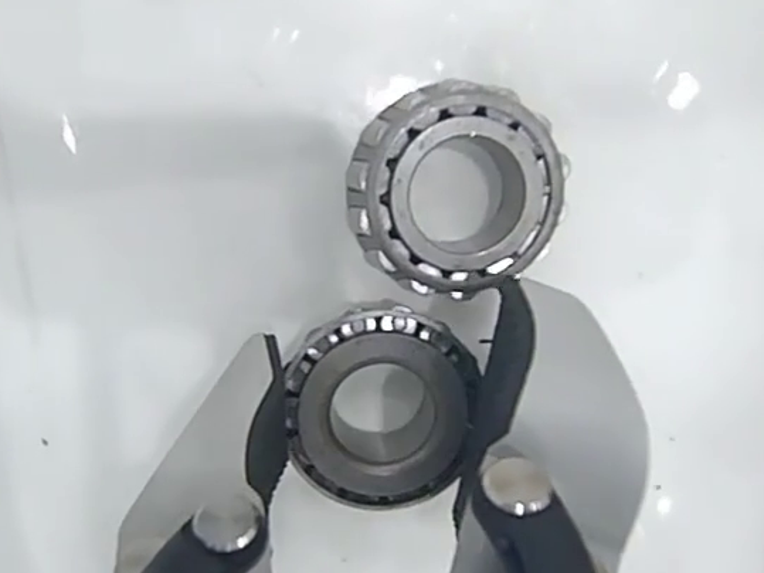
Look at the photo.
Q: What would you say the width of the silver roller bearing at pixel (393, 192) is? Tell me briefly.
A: About 37 millimetres across.
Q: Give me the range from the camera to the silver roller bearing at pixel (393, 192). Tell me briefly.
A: The depth is 114 millimetres.
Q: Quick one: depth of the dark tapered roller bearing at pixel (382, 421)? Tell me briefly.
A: Roughly 128 millimetres from the viewpoint.
